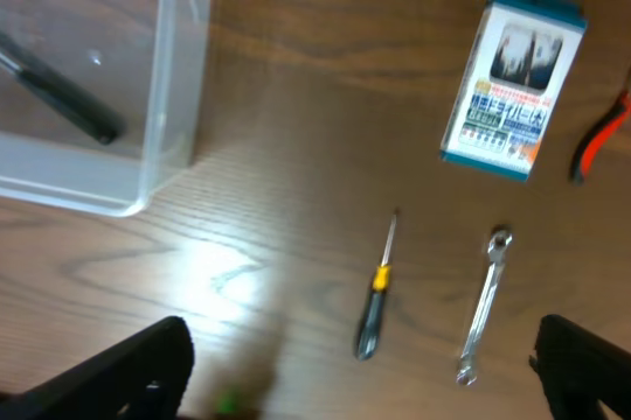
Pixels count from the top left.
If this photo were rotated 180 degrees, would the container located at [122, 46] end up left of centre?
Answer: No.
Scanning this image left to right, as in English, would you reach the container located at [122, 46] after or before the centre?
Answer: Before.
